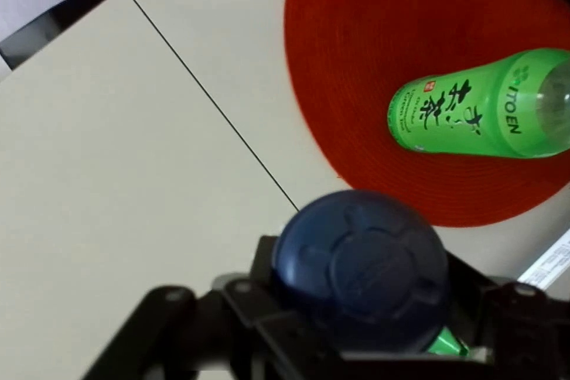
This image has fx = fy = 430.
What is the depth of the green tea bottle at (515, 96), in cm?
25.6
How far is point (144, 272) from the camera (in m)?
0.382
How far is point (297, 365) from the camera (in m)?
0.084
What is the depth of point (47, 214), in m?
0.362
